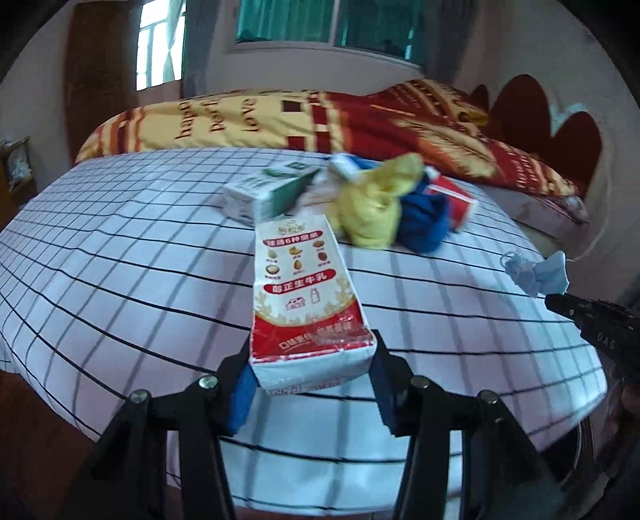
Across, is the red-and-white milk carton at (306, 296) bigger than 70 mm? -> No
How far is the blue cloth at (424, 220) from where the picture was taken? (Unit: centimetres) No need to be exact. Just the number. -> 22
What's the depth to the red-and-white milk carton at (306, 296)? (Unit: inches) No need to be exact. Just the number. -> 4
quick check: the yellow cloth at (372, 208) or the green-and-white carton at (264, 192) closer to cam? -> yellow cloth
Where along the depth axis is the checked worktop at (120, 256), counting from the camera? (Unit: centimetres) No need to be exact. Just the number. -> 20
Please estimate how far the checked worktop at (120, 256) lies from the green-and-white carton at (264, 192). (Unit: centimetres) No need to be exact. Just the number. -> 17
